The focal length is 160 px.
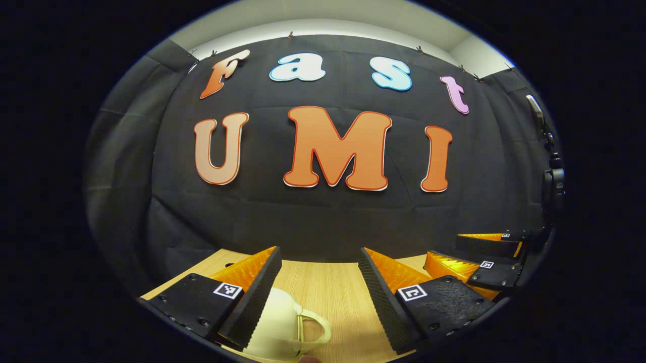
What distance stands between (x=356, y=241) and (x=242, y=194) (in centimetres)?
55.6

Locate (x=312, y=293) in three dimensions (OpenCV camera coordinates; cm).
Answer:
(-4.1, 49.9, 51.6)

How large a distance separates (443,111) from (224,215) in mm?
1210

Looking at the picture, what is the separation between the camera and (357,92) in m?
0.56

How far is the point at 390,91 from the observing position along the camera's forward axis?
56.1cm

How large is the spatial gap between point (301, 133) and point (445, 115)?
0.71m

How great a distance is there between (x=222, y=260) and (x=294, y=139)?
29.46 inches

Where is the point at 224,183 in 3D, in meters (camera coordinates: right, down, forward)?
(-0.433, -0.008, 0.620)

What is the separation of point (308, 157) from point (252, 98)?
0.40 meters

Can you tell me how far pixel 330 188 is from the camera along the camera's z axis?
24.81 inches

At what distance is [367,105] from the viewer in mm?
574

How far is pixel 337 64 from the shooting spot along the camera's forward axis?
1.757ft

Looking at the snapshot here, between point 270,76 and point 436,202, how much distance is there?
1020 millimetres

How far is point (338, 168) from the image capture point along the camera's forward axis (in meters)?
0.60

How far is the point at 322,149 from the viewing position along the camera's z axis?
23.22 inches

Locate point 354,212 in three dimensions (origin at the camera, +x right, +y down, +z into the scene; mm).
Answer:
(135, 129, 657)

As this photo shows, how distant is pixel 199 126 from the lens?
0.57 m

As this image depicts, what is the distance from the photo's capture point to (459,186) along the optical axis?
620 mm
